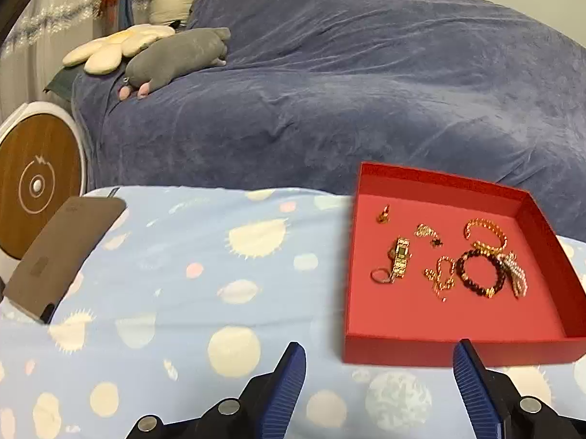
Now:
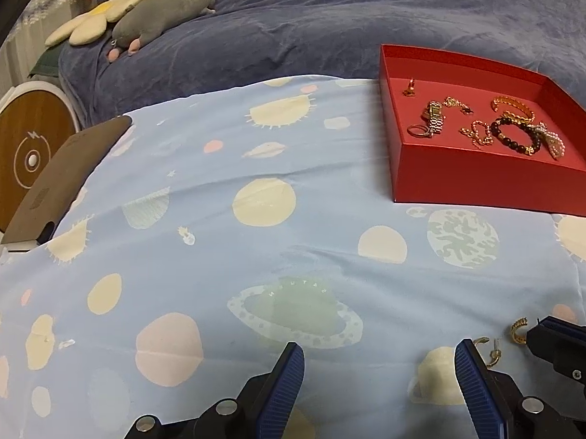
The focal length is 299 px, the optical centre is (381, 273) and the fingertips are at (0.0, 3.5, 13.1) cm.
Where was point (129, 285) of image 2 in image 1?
[125, 399]
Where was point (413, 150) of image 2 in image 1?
[356, 339]
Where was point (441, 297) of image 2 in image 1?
out of view
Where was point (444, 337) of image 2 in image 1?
out of view
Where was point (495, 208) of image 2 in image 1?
[436, 369]
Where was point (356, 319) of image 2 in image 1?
out of view
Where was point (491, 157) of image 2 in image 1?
[429, 344]
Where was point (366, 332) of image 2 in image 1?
out of view
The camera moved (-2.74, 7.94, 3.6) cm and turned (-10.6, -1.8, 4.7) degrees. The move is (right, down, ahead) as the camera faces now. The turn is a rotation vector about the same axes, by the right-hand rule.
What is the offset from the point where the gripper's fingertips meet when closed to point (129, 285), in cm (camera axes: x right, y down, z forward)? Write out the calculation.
In image 1: (125, 399)
Lens distortion: too large to triangulate
Depth ≈ 14.4 cm
Right of the camera ≈ -16.5 cm
Down from the camera ≈ 0.8 cm
Offset = (right, down, depth) - fingertips = (-16.5, 0.8, 14.4) - (0.0, 3.5, 13.1) = (-16.5, -2.7, 1.3) cm
Between the fingers? no
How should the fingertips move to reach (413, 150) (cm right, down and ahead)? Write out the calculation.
In image 1: (356, 339)
Lens distortion: small
Without the rotation = (356, 339) rotated by (10.6, 1.8, -4.7) degrees = (369, 284)
Parallax in y = 284 - 150 = 134 px
Pixels from centre = 284 - 273 = 11 px
Depth = (focal length · move down - pixels from centre · move ahead) / parallax = (299 · 7.94 - 11 · 3.6) / 134 = (2374.06 - 39.6) / 134 = 2334.46 / 134 = 17.4 cm
Right of the camera ≈ 2.0 cm
Down from the camera ≈ -7.6 cm
Offset = (right, down, depth) - fingertips = (2.0, -7.6, 17.4) - (0.0, 3.5, 13.1) = (2.0, -11.1, 4.3) cm
Between the fingers? no
